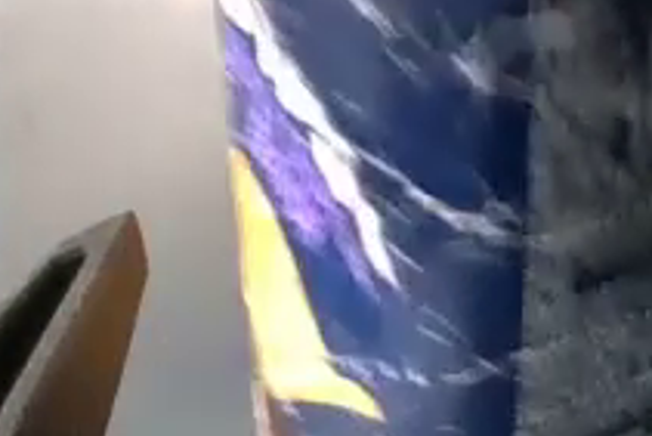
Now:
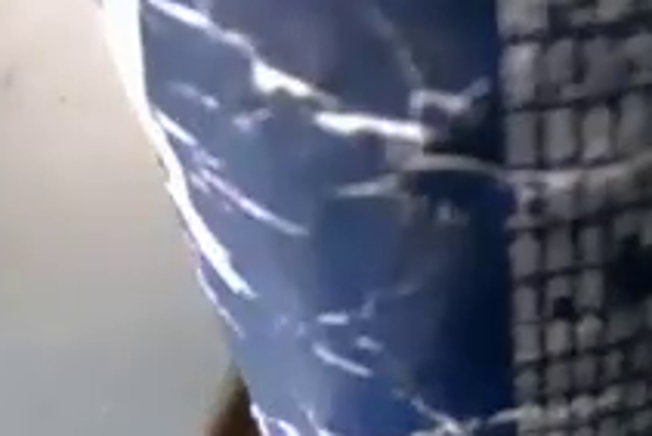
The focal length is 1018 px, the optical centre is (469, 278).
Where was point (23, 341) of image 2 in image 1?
hidden
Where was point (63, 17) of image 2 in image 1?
[78, 67]
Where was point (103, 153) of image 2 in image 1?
[115, 193]
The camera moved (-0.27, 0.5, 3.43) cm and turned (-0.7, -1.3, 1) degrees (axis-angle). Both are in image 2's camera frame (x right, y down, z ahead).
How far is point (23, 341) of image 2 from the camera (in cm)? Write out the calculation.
Same point in image 1: hidden, so can't triangulate
Depth ~ 20.4 cm
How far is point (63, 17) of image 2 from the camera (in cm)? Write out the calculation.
Same point in image 1: (78, 67)
Lens distortion: small
With the camera's turn undone = (78, 67) rotated by (0.7, 1.3, -1) degrees = (100, 62)
Disparity in y = 62 - 17 = 45 px
Pixels from centre = 62 - 278 = -216 px
Depth = (focal length * move down - pixels from centre * move ahead) / disparity = (1018 * 0.5 - (-216) * 3.43) / 45 = (509 - (-740.88)) / 45 = 1249.88 / 45 = 27.8 cm
